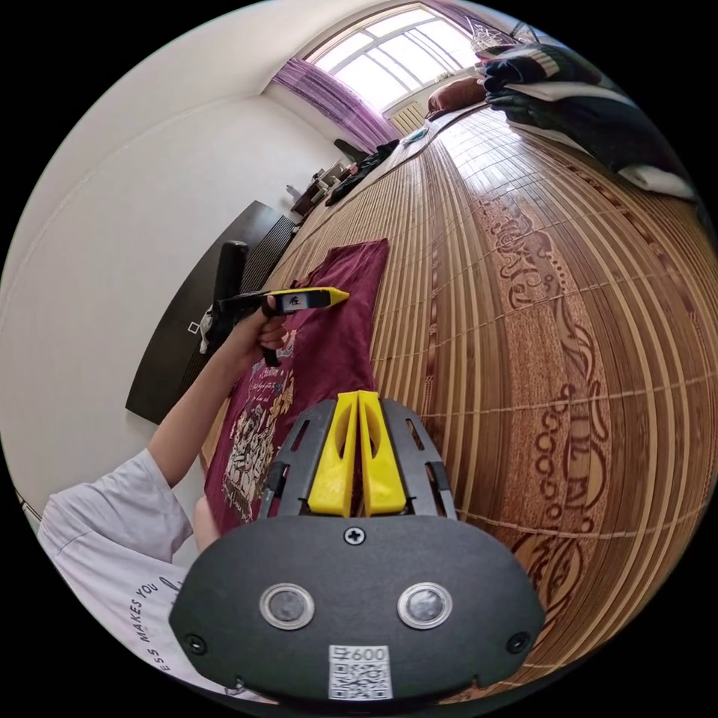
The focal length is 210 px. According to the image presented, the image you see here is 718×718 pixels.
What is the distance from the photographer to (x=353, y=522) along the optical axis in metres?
0.04

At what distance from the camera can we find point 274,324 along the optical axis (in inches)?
11.92

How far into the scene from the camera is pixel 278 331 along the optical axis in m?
0.31
